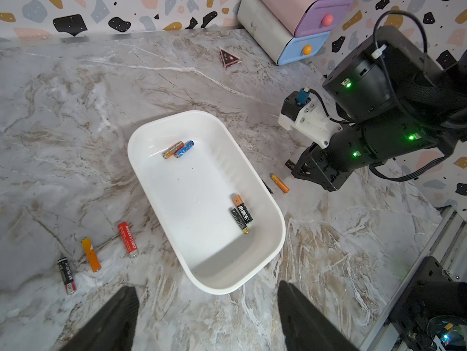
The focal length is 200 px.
The straight-line distance between the gripper tips and the red battery at (123, 227) is 0.217 metres.
The along-axis distance from the fingertips to the white storage box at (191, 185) works out to 0.240 metres.
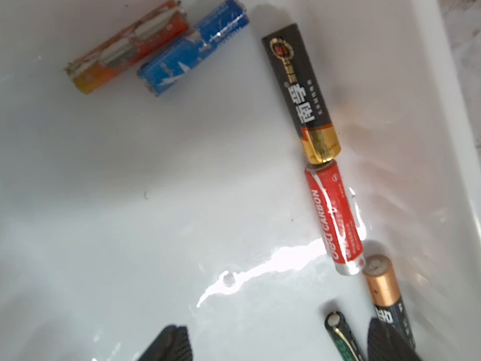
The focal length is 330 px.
The straight-line distance between the gripper tips and the red battery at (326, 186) is 0.059 metres.
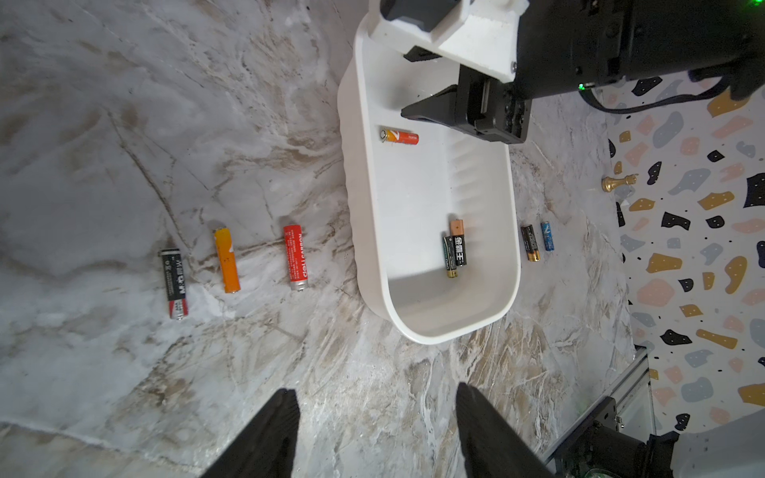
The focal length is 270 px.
The straight-line distance between the gripper tips and the orange-and-silver battery at (389, 135) is 0.229 metres.
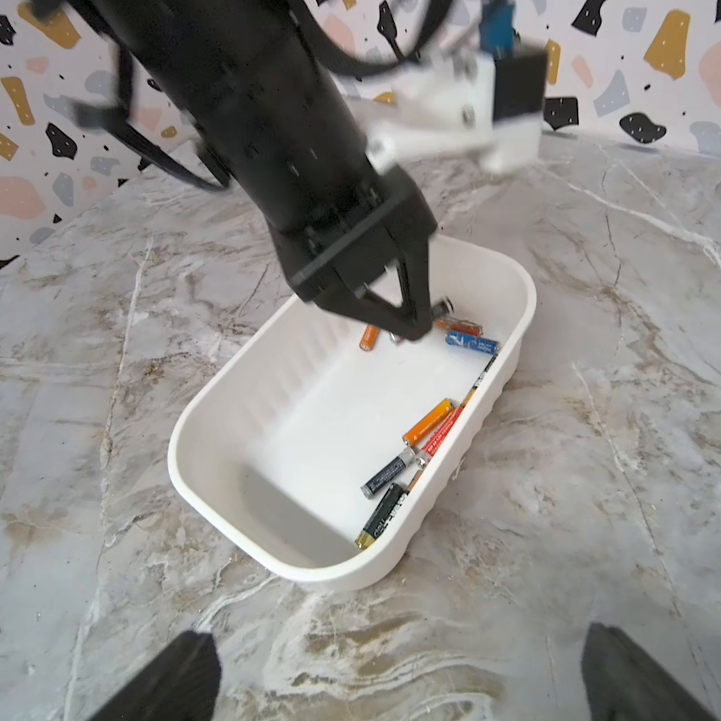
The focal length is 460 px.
The straight-line distance between the gripper tips and the blue battery at (464, 340) is 0.288 metres.
